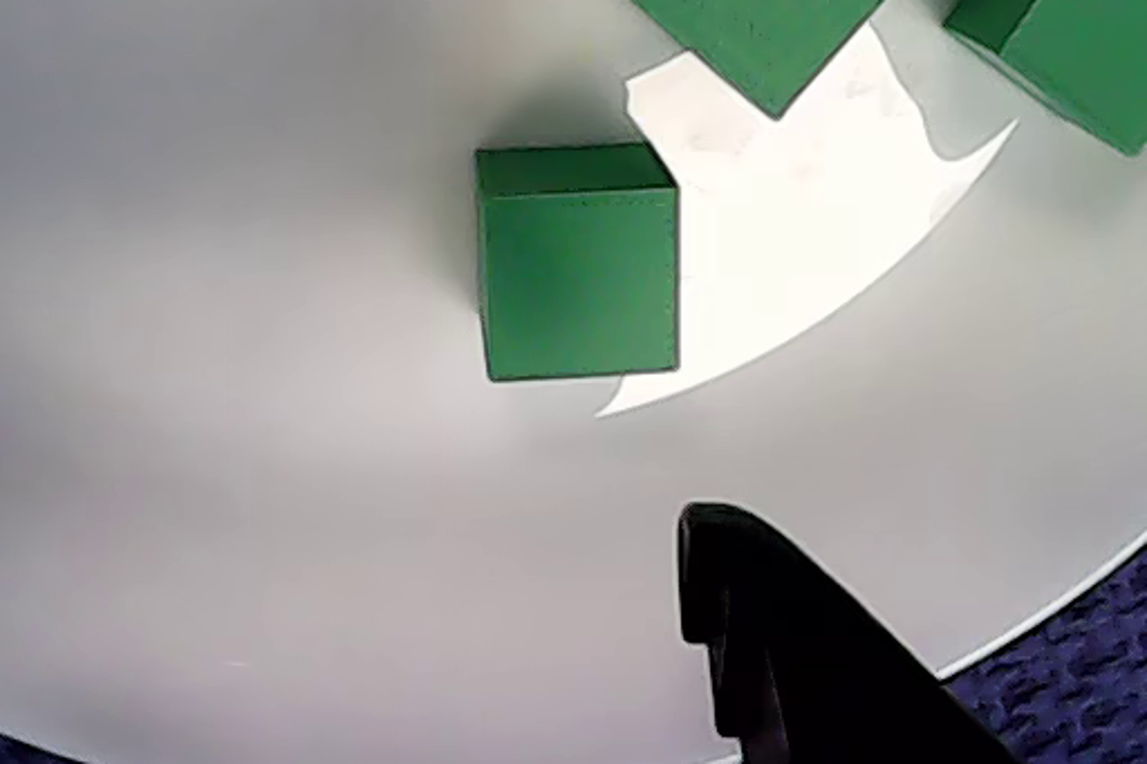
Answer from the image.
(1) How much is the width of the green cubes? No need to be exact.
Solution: approx. 0.02 m
